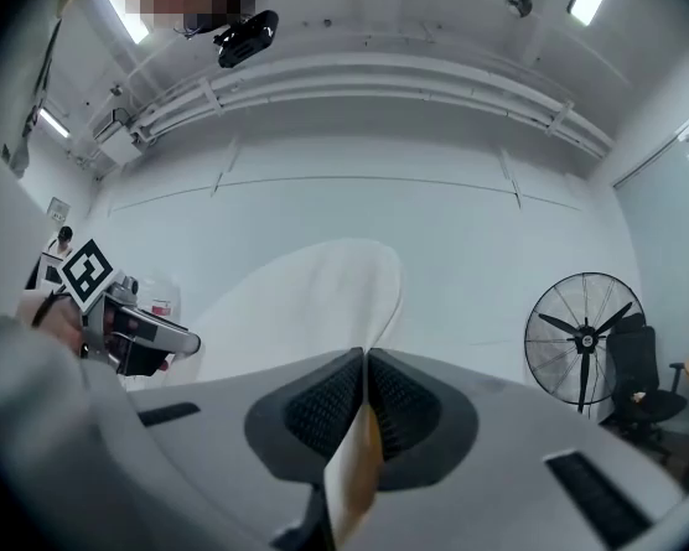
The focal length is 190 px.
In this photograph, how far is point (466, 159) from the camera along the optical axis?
1132 mm

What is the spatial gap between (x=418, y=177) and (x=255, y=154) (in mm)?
1356

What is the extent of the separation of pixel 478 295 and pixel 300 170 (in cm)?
148.3

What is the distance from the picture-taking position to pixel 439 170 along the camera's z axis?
1.134 metres

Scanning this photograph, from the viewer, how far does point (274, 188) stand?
125.2 cm

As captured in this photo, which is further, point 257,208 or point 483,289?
point 257,208

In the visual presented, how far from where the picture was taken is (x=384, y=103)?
131.1 cm

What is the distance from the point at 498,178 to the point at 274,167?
1.782 meters

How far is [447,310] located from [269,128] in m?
2.110

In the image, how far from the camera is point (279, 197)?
1231mm

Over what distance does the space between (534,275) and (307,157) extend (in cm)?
186.7

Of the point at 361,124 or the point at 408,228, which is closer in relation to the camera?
the point at 408,228

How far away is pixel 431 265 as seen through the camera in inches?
40.00

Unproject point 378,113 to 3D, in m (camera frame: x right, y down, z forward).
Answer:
(0.270, -1.443, 1.302)

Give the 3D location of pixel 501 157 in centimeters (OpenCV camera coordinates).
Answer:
(133.9, -101.3, 110.3)

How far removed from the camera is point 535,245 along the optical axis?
36.59 inches

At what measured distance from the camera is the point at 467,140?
117.0cm

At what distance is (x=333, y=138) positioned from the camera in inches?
51.24

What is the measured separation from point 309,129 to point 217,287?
4.805ft

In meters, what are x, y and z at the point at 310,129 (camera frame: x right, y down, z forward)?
(-0.327, -1.259, 1.357)
